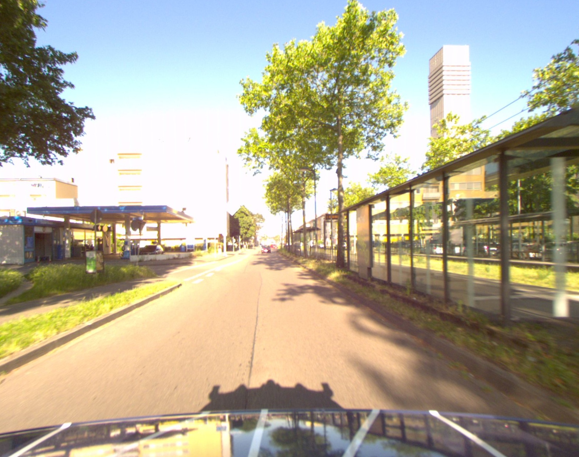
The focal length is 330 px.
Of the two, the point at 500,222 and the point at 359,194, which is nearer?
the point at 500,222

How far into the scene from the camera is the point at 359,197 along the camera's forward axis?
51.3 meters

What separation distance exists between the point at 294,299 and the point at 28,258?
29170 millimetres

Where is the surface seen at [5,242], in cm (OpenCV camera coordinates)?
(-2434, 121, 2635)

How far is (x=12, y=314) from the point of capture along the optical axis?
713cm

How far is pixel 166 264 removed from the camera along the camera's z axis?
25.9m

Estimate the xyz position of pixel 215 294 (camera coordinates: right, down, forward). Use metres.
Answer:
(-2.53, 2.26, 10.89)

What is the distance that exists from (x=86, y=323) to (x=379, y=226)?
736 cm

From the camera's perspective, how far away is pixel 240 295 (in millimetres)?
10472

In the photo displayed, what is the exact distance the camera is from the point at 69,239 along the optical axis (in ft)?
107

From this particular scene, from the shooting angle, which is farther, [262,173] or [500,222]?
[262,173]

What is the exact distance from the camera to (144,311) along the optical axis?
26.4ft

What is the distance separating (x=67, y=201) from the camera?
6089 centimetres

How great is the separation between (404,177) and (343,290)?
33.9 m

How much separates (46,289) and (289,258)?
24387 mm

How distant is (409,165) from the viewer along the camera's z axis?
40653mm

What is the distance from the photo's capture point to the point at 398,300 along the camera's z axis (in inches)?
294

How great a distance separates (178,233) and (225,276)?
47.1 meters

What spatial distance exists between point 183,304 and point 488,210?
134ft

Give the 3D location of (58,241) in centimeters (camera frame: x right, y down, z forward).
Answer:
(-2364, 137, 3184)

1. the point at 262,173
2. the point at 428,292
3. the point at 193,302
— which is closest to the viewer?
the point at 428,292

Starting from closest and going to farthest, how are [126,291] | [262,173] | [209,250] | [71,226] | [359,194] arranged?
[126,291] → [262,173] → [71,226] → [209,250] → [359,194]

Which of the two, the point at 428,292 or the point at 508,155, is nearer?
the point at 508,155
